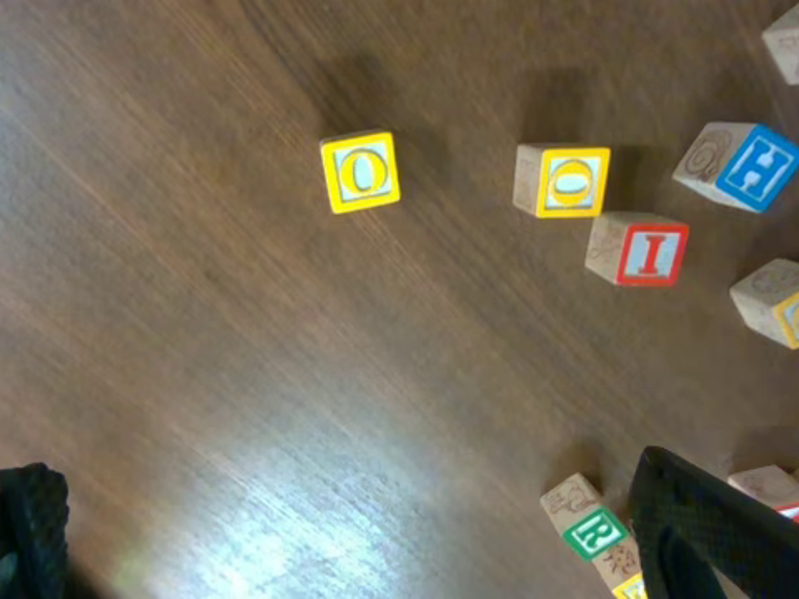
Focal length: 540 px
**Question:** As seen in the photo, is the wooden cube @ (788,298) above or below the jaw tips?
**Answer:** above

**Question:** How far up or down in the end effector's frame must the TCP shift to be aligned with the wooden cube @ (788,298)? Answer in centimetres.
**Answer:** 4.2 cm down

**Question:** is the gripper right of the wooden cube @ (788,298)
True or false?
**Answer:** false

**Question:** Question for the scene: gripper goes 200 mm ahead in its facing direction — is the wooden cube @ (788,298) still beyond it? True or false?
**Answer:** false

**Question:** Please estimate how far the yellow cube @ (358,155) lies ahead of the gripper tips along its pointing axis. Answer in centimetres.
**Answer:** 16.3 cm

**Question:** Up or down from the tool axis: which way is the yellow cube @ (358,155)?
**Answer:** up

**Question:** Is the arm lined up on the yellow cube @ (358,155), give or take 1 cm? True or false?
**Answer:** false

